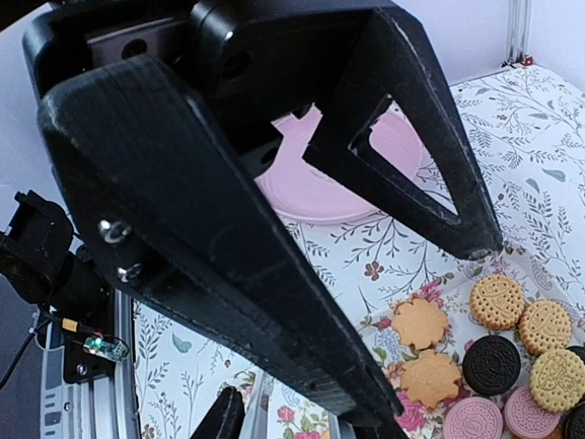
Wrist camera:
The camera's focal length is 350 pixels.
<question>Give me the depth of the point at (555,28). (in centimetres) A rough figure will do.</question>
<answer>About 40 centimetres.</answer>
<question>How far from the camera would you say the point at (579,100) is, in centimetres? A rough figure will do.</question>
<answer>It's 38 centimetres away.</answer>
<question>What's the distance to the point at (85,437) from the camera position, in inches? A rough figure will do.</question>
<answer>10 inches, roughly.</answer>
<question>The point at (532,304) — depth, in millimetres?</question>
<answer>About 227 millimetres.</answer>
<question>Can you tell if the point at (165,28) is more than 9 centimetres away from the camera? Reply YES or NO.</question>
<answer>NO</answer>
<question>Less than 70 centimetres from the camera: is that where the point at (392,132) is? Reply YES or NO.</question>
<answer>YES</answer>
